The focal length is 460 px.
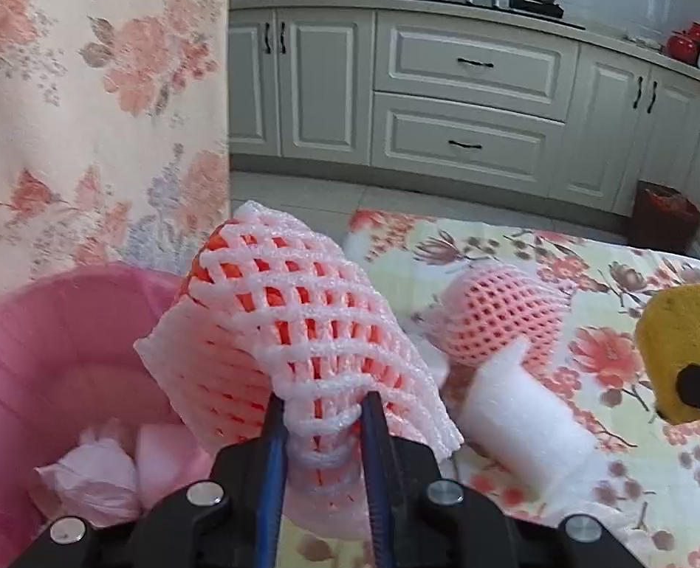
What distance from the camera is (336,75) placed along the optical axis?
1601 millimetres

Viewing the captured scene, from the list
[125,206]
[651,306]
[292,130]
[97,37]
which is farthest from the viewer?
[292,130]

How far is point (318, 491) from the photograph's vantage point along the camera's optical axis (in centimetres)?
11.6

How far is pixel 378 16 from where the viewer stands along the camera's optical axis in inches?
56.20

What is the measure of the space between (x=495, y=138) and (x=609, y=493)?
1.562m

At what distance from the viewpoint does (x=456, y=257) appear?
45.1 centimetres

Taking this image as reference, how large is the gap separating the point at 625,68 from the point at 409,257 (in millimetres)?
1470

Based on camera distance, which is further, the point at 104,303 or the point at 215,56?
the point at 215,56

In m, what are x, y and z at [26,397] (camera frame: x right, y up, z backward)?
(-0.272, -0.095, -0.305)

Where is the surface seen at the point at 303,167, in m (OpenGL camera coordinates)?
(-0.196, 0.498, -1.889)

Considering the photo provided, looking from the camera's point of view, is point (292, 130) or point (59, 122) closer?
point (59, 122)

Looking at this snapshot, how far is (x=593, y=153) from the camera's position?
1522 millimetres

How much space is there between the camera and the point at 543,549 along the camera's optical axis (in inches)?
2.65

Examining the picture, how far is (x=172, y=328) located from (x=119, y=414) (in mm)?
312

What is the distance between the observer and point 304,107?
1.709 m

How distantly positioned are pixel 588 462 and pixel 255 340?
27.4 centimetres

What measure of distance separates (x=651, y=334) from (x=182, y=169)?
533 millimetres

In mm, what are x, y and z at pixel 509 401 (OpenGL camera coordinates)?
(100, -73, -267)

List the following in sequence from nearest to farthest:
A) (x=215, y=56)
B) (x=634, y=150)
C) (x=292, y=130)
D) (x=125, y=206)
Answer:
(x=125, y=206) → (x=215, y=56) → (x=634, y=150) → (x=292, y=130)

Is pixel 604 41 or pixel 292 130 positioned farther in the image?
pixel 292 130

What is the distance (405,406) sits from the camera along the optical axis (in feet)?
0.413

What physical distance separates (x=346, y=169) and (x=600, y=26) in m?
1.381

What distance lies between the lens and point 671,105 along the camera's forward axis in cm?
130.2
